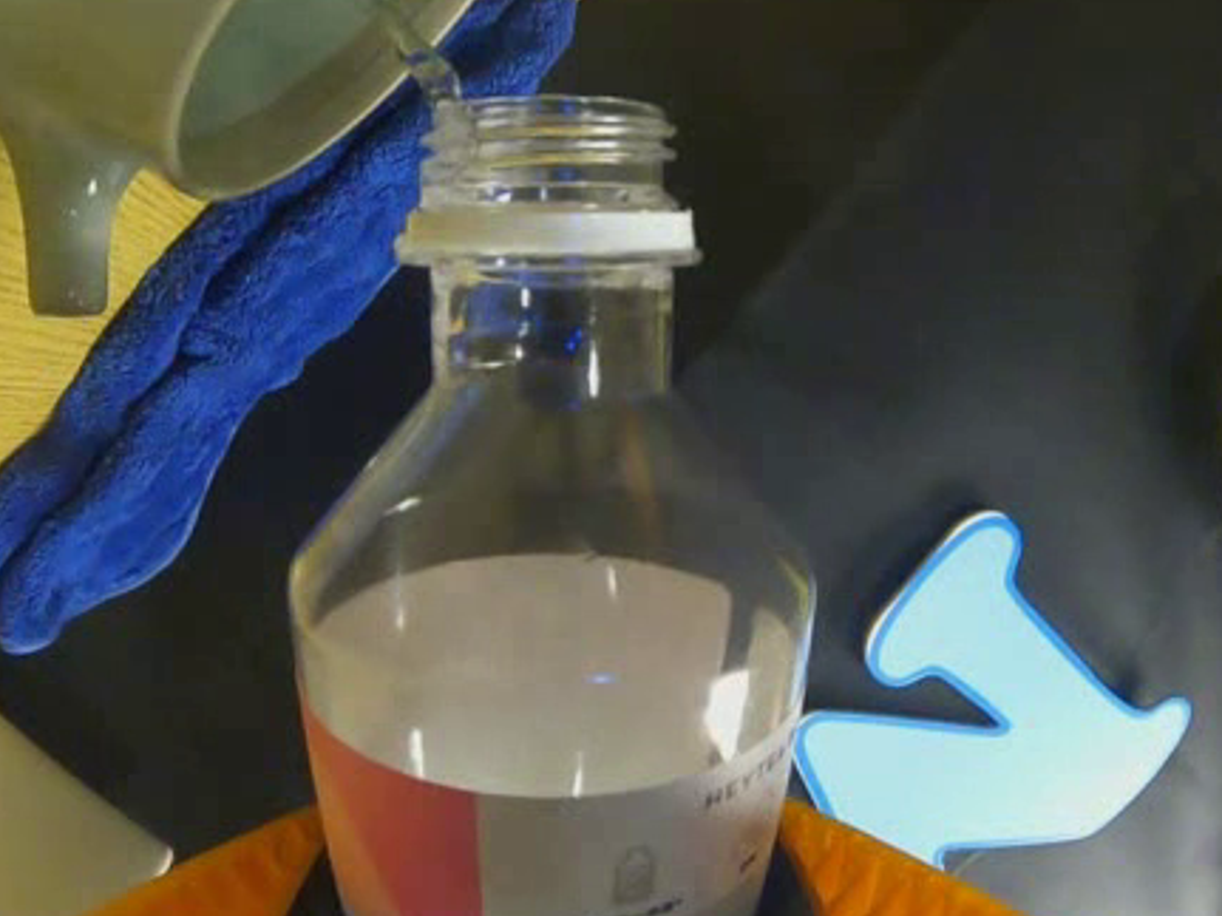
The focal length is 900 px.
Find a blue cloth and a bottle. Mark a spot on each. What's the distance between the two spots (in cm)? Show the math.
Blue cloth: pixel (75, 520), depth ≈ 28.0 cm
Bottle: pixel (554, 582), depth ≈ 8.4 cm
Difference in the image plane ≈ 16.5 cm
Depth difference = 28.0 − 8.4 = 19.6 cm
Straight-line distance = √(difference in the image plane² + depth difference²) = √(16.5² + 19.6²) = 25.6 cm
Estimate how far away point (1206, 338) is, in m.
0.440
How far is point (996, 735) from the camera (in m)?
0.437
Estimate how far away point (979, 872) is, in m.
0.450
